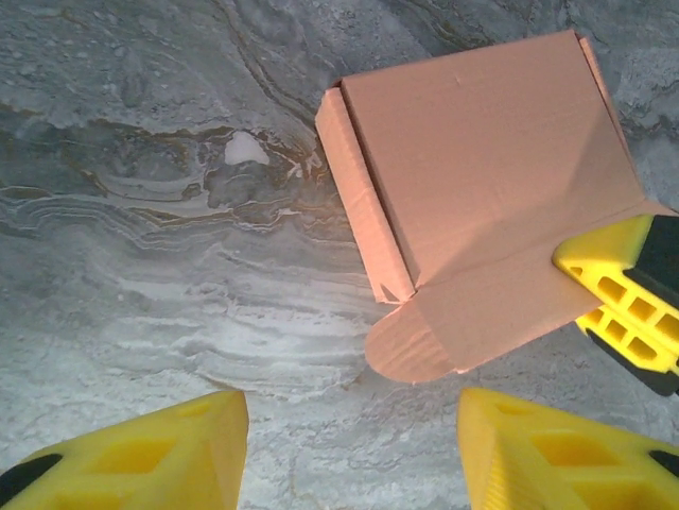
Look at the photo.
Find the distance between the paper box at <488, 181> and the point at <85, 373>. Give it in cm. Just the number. 19.5
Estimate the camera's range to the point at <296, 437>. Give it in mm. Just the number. 193
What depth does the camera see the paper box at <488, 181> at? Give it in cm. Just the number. 19.7
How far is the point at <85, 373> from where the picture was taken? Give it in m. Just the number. 0.168
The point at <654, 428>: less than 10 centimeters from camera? No.
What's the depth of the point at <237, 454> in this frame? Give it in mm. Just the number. 85
